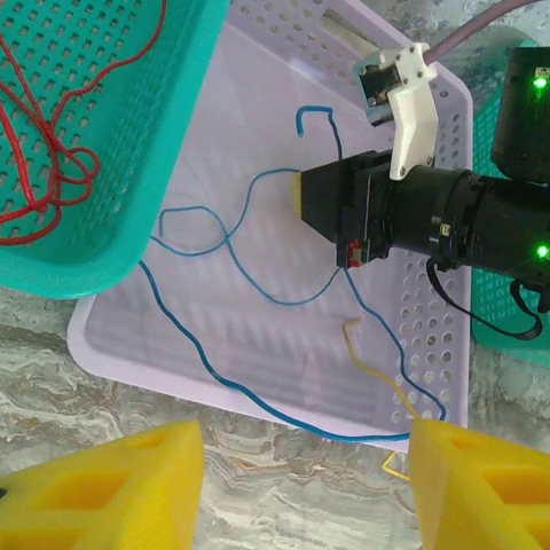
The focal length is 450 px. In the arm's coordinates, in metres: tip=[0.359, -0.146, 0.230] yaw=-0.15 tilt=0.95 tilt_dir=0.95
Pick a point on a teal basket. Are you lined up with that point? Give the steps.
Teal basket: at (131, 119)
Spot straight below the gripper: (109, 445)
Gap right in the picture ≈ -0.025 m (measured in the arm's xy plane; from this camera angle, the point appears right of the landing spot)
Gap up in the picture ≈ 0.182 m
Picture right, in the arm's axes = (cos(yaw), sin(yaw)) = (cos(-0.15), sin(-0.15)) = (0.989, -0.149)
Picture up, in the arm's axes = (-sin(yaw), cos(yaw)) = (0.149, 0.989)
Move = gap right * picture right + gap up * picture up = -0.025 * (0.989, -0.149) + 0.182 * (0.149, 0.989) = (0.002, 0.184) m
New position = tip + move = (0.359, -0.146) + (0.002, 0.184) = (0.361, 0.038) m
Distance to move = sqrt(0.002^2 + 0.184^2) = 0.184 m
Lined up (within 0.02 m)? 0.184 >= 0.02, so no
